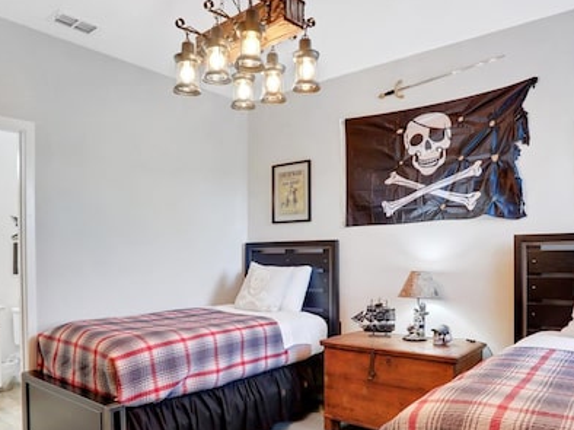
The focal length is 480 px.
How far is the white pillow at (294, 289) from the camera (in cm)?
397.3
